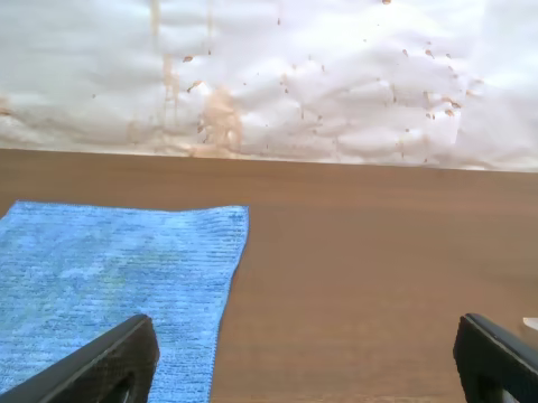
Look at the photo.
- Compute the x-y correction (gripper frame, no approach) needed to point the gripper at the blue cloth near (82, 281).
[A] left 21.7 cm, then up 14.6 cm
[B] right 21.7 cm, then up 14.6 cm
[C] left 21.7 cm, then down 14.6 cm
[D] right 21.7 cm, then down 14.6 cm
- C
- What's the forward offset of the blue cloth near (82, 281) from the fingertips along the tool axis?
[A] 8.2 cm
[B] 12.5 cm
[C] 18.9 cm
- C
